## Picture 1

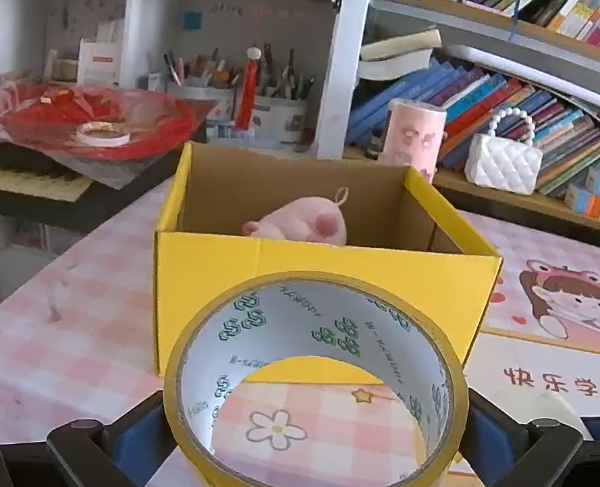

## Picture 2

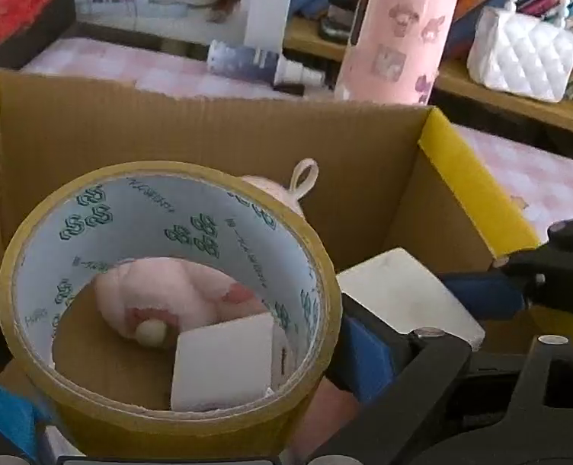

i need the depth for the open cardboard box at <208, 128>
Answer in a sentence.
It's 10.9 in away.
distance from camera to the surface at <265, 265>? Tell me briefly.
Close to 5.9 in.
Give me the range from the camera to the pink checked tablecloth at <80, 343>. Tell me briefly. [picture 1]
Roughly 14.6 in from the viewpoint.
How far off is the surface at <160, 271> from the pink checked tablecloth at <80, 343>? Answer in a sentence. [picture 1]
That's roughly 4.8 in.
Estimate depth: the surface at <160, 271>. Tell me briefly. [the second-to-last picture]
Roughly 12.3 in.
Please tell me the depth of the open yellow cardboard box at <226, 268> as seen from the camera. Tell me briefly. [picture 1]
Close to 12.5 in.
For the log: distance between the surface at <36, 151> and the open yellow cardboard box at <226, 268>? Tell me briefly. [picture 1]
approx 18.4 in
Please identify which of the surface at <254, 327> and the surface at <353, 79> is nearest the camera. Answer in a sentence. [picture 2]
The closer one is the surface at <254, 327>.
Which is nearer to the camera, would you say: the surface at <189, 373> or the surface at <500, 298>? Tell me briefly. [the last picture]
Should be the surface at <500, 298>.
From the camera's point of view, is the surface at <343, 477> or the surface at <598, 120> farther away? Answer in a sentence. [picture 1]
The surface at <598, 120> is farther.
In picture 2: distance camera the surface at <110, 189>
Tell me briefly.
5.5 in from the camera.
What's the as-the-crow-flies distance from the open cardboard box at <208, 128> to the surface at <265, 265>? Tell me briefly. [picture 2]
Approximately 5.7 in.
